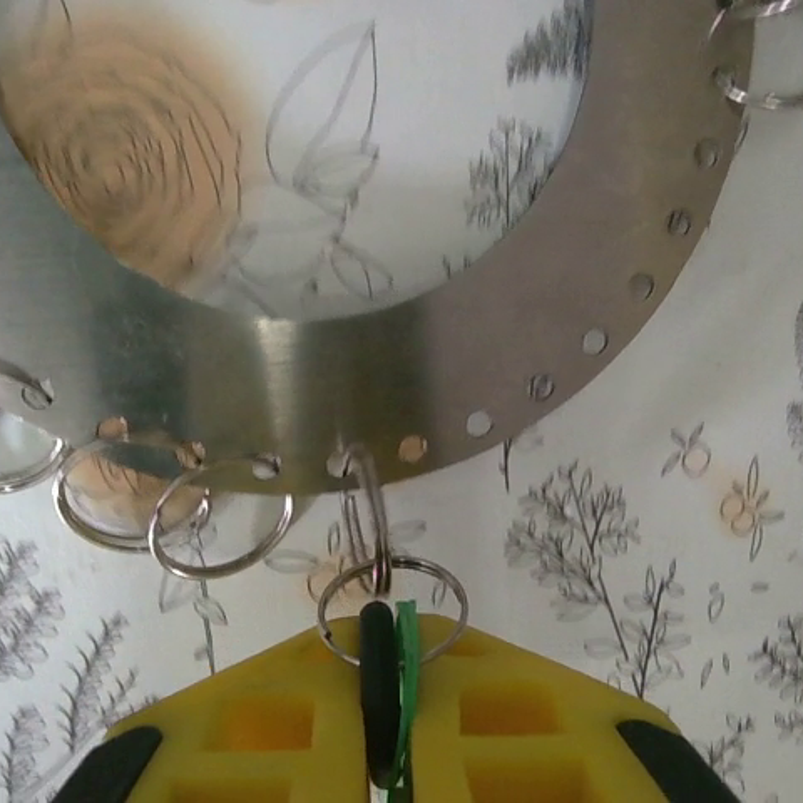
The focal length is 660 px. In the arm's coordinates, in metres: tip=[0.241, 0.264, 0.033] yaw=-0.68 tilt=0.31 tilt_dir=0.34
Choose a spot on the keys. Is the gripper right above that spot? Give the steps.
Keys: at (402, 703)
Where the gripper would land: (364, 587)
Gap right in the picture ≈ -0.002 m
Gap up in the picture ≈ 0.009 m (as if seen from straight overhead; perspective puts the point's pixel below the landing spot)
Picture right, in the arm's axes = (cos(yaw), sin(yaw)) = (cos(-0.68), sin(-0.68)) = (0.778, -0.629)
Picture up, in the arm's axes = (-sin(yaw), cos(yaw)) = (0.629, 0.778)
Move = gap right · picture right + gap up · picture up = -0.002 · (0.778, -0.629) + 0.009 · (0.629, 0.778) = (0.004, 0.008) m
New position = tip + move = (0.241, 0.264) + (0.004, 0.008) = (0.245, 0.272) m
Distance to move = √(0.004² + 0.008²) = 0.009 m
Lined up (within 0.02 m)? 0.009 < 0.02, so yes
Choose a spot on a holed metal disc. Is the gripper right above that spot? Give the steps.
Holed metal disc: at (258, 385)
Where the gripper would land: (364, 587)
Gap right in the picture ≈ -0.016 m
Gap up in the picture ≈ 0.037 m
Picture right, in the arm's axes = (cos(yaw), sin(yaw)) = (cos(-0.68), sin(-0.68)) = (0.778, -0.629)
Picture up, in the arm's axes = (-sin(yaw), cos(yaw)) = (0.629, 0.778)
Move = gap right · picture right + gap up · picture up = -0.016 · (0.778, -0.629) + 0.037 · (0.629, 0.778) = (0.011, 0.039) m
New position = tip + move = (0.241, 0.264) + (0.011, 0.039) = (0.252, 0.303) m
Distance to move = √(0.011² + 0.039²) = 0.041 m
Lined up (within 0.02 m)? 0.041 ≥ 0.02, so no
